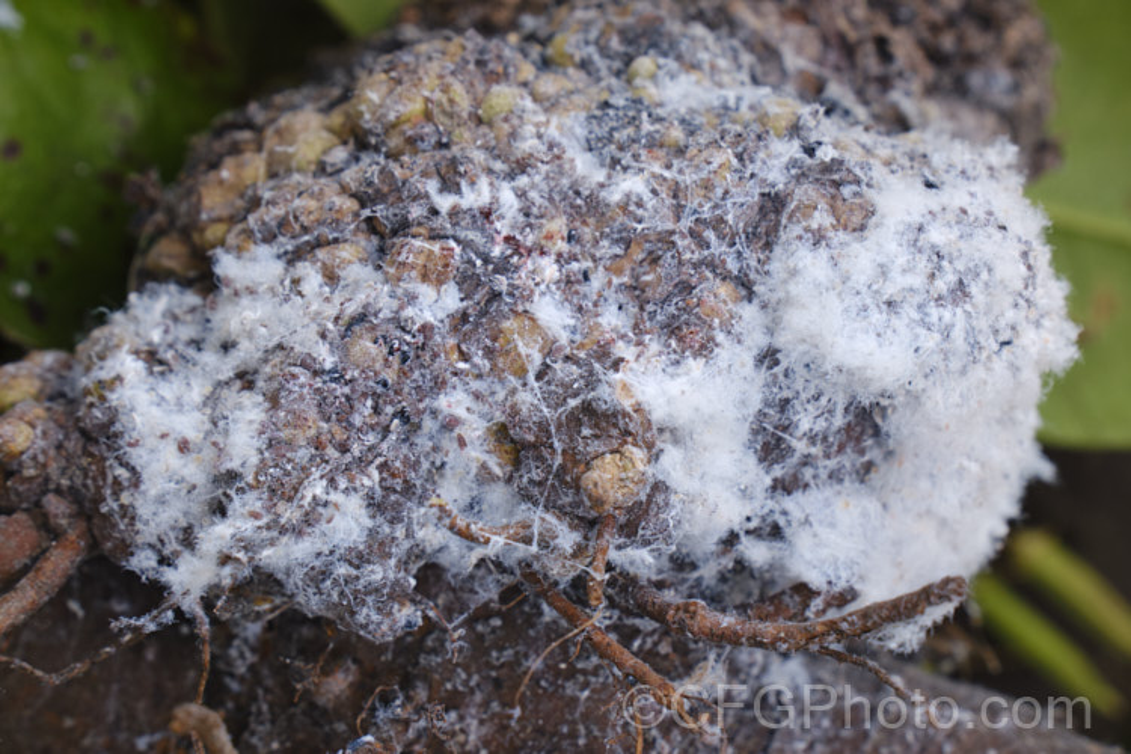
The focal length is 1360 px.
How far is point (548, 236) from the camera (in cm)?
11.7
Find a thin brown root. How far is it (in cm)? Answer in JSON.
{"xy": [784, 634], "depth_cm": 10.8}
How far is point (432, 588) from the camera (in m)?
0.12
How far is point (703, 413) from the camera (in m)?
0.11
